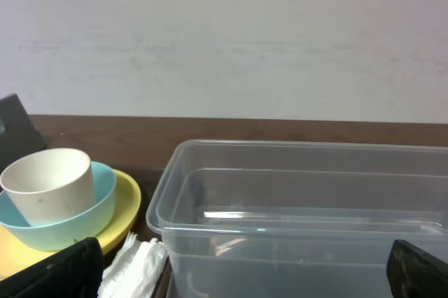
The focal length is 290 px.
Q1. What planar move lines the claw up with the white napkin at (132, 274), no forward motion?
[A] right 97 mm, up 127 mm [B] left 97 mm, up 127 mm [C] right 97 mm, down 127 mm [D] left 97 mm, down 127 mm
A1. [D] left 97 mm, down 127 mm

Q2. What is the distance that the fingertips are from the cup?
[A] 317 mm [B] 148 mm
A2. [A] 317 mm

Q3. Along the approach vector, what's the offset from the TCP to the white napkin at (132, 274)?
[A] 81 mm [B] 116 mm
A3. [B] 116 mm

